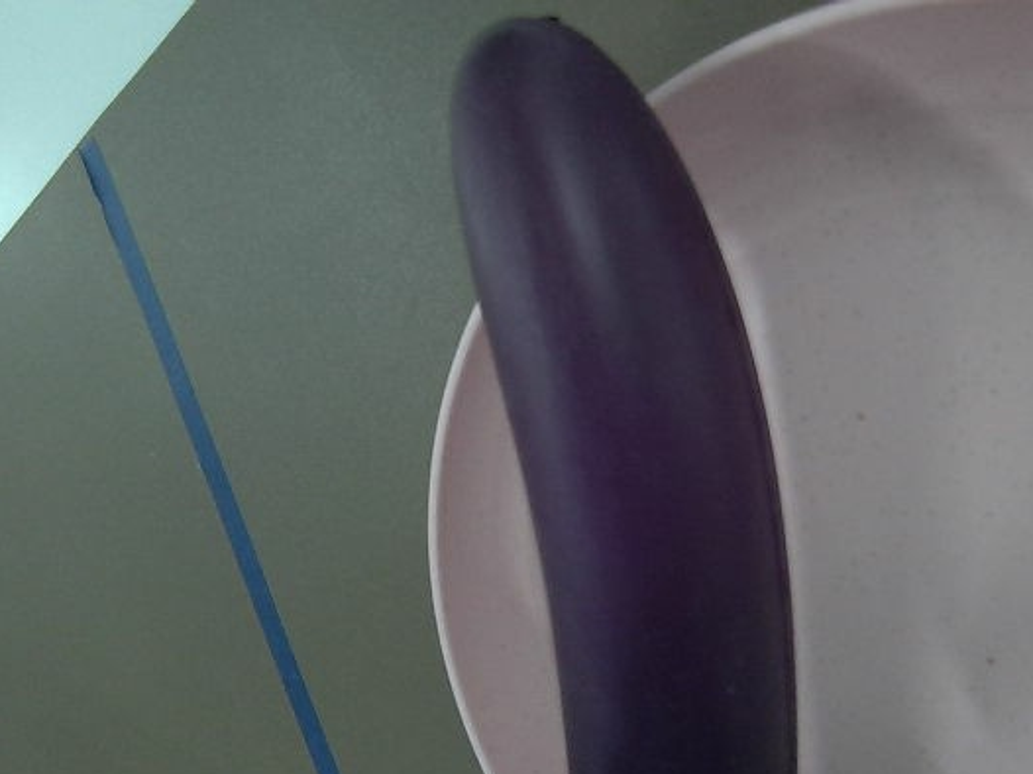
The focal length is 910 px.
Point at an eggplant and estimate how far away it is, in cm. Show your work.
Location: (635, 590)
Edge pixels: (528, 501), (772, 459)
Size in pixels = √((772 - 528)² + (501 - 459)²) = 248 px
Physical size ≈ 3.5 cm
Distance from the camera = focal length · physical size / size in pixels = 910 · 3.5 / 248 = 12.8 cm
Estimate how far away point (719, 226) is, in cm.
17.9
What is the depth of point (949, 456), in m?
0.17
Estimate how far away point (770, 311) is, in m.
0.18
